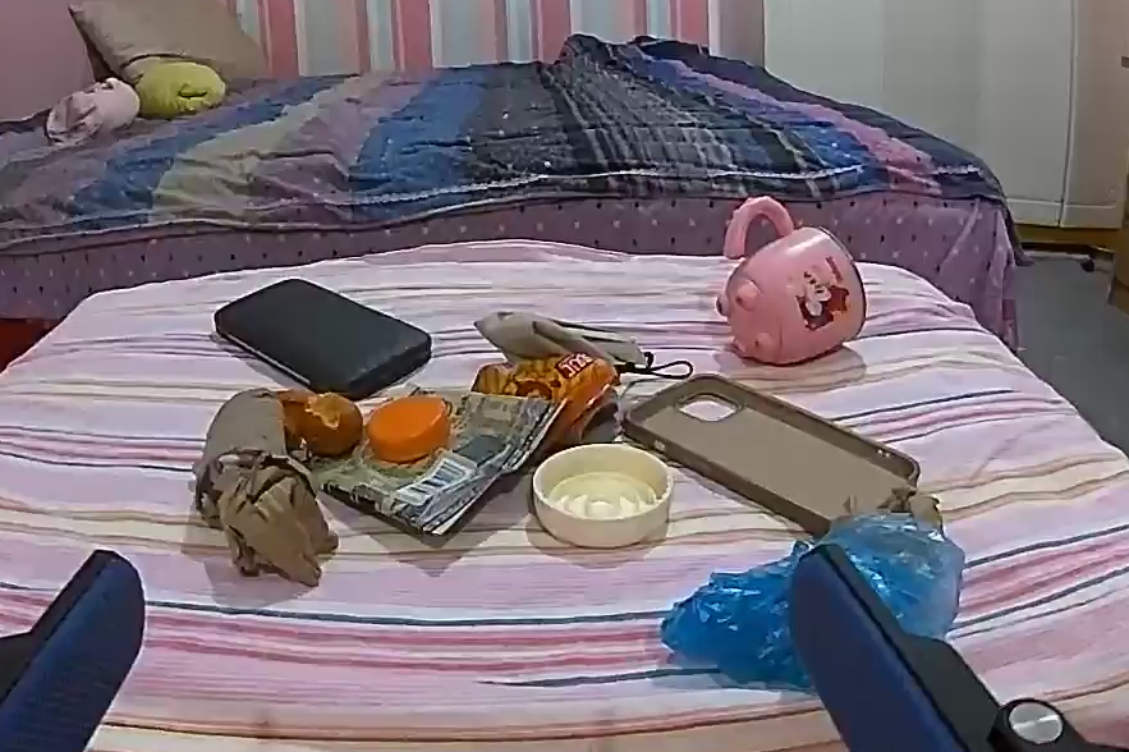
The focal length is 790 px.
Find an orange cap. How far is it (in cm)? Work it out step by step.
Location: (408, 426)
Opposite edges: (365, 432), (451, 425)
Apparent size = √((451 − 365)² + (432 − 425)²) = 86 px
Physical size ≈ 4.1 cm
Depth = focal length × physical size / apparent size = 790 × 4.1 / 86 = 37.7 cm
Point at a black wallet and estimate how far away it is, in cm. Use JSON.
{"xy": [336, 345], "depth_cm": 49.9}
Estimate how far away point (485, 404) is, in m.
0.40
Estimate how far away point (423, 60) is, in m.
2.89
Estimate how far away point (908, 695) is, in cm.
6.8
